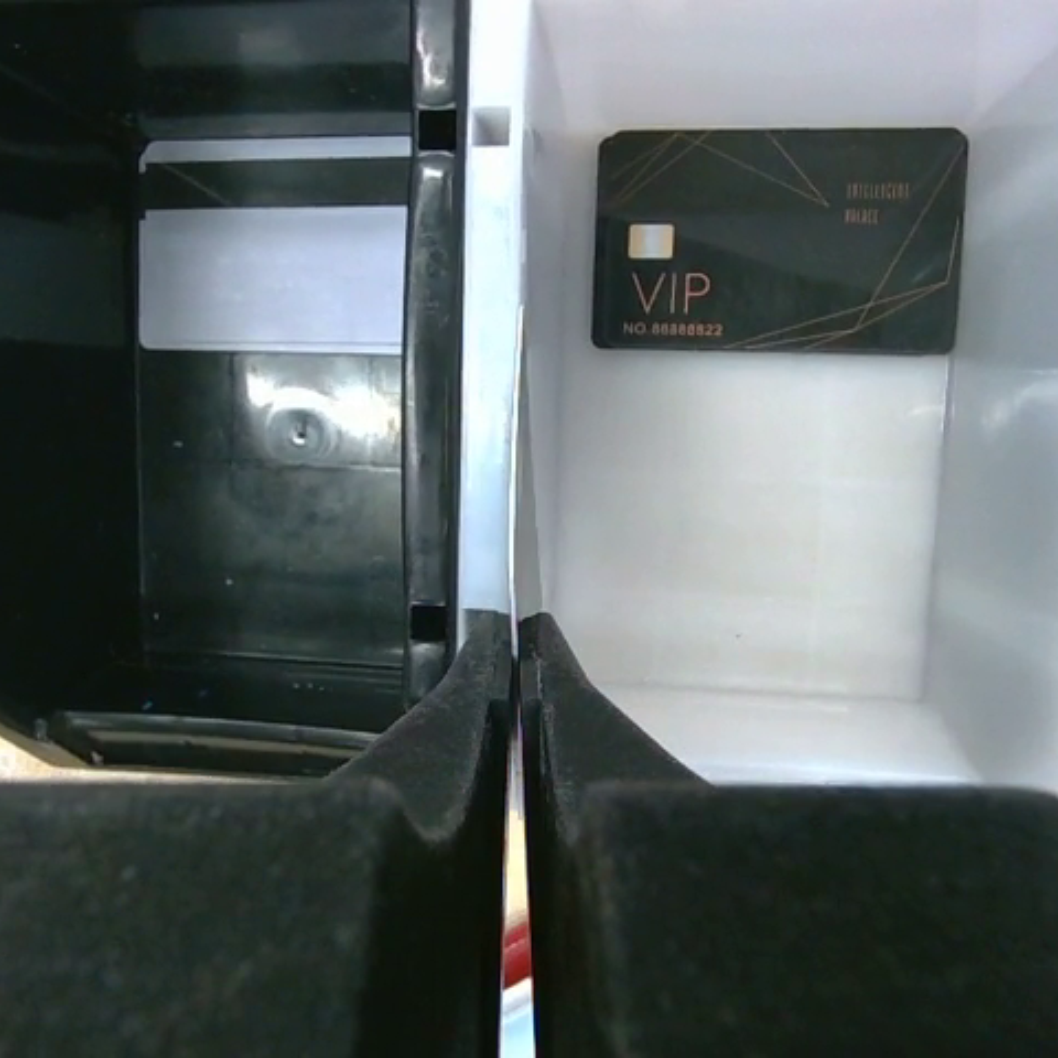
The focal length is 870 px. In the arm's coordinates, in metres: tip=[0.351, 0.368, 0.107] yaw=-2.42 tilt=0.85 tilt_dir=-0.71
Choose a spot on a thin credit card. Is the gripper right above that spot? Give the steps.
Thin credit card: at (761, 236)
Spot straight below the gripper: (569, 580)
Offset right in the image: about 0.049 m
Offset up in the image: about 0.089 m
Image right, in the arm's axes = (cos(yaw), sin(yaw)) = (cos(-2.42), sin(-2.42)) = (-0.751, -0.661)
Image up, in the arm's axes = (-sin(yaw), cos(yaw)) = (0.661, -0.751)
Move = offset right * image right + offset up * image up = 0.049 * (-0.751, -0.661) + 0.089 * (0.661, -0.751) = (0.022, -0.099) m
Target = tip + move = (0.351, 0.368) + (0.022, -0.099) = (0.373, 0.269) m
Distance to move = sqrt(0.022^2 + (-0.099)^2) = 0.101 m
Lined up (within 0.02 m)? 0.101 >= 0.02, so no
